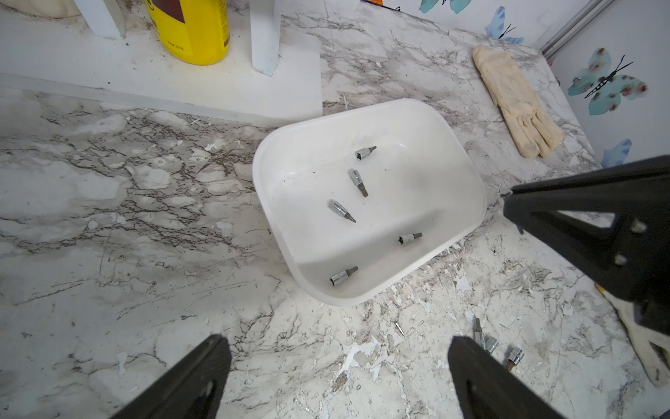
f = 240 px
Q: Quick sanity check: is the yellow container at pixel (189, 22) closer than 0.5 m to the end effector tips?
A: Yes.
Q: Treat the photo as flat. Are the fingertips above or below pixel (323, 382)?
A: Above.
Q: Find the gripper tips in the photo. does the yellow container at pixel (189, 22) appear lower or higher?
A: Higher.
